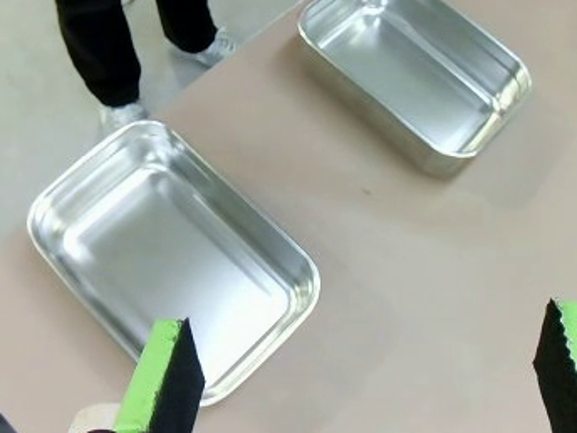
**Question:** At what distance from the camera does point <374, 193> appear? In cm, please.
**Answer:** 48.2

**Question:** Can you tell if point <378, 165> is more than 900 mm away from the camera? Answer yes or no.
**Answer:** no

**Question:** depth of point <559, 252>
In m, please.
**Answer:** 0.479

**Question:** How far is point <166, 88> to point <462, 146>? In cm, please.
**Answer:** 116.4

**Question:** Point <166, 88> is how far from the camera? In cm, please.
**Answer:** 153.4

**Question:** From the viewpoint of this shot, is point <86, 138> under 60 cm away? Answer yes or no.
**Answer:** no

